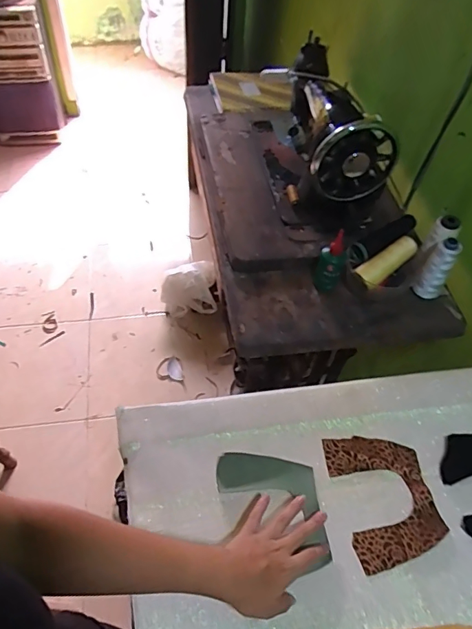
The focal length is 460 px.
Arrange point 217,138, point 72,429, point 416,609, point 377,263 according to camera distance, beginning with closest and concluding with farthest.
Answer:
point 416,609
point 377,263
point 217,138
point 72,429

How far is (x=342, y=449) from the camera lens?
0.629 metres

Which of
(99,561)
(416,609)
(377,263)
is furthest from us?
(377,263)

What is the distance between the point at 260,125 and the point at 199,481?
0.874 meters

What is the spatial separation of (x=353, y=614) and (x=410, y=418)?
266 mm

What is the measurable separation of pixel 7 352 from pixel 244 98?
3.727ft

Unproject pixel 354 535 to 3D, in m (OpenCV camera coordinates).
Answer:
(0.143, 0.269, 0.562)

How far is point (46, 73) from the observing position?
2311 millimetres

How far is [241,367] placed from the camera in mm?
1129

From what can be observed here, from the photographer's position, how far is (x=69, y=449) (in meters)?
1.387

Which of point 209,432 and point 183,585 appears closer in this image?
point 183,585

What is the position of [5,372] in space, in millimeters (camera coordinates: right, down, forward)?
(-786, 198, 1534)

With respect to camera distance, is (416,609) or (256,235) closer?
(416,609)

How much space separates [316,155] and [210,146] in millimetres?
381

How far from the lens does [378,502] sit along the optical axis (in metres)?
0.589

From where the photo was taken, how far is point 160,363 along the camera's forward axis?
5.242 feet

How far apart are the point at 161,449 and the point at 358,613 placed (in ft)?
0.981

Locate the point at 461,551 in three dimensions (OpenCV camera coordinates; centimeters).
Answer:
(26.8, 28.3, 55.8)

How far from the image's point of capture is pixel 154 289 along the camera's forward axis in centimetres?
181.8

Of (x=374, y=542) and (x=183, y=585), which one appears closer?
(x=183, y=585)

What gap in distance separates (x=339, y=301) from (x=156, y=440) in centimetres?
40.2

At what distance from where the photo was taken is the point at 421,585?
0.531m

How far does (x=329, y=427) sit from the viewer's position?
2.118 feet
